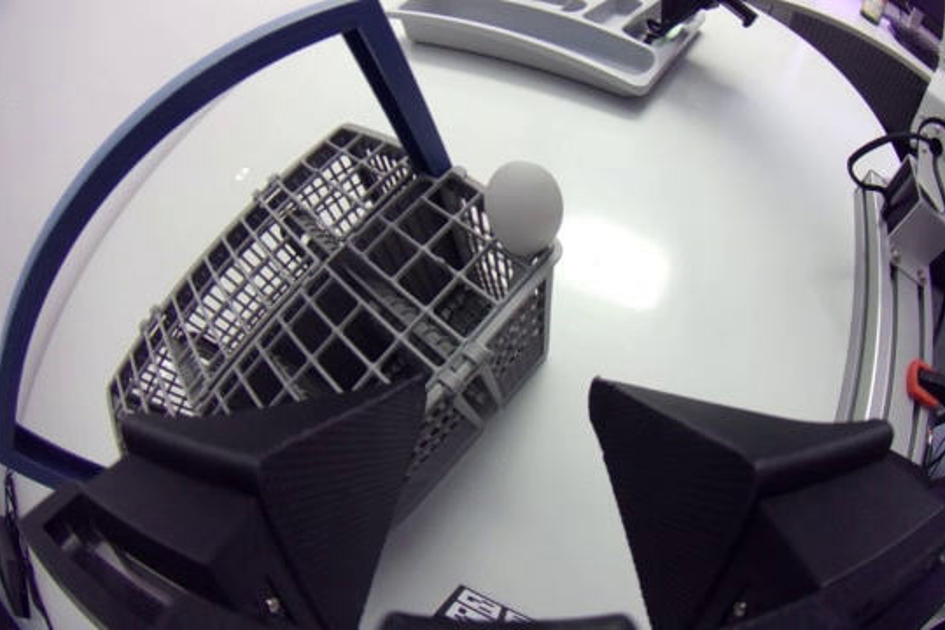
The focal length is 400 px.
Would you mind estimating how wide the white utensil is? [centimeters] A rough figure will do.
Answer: 3 cm
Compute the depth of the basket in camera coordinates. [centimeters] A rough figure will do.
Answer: 15 cm
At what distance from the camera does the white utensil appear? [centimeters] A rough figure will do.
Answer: 13 cm
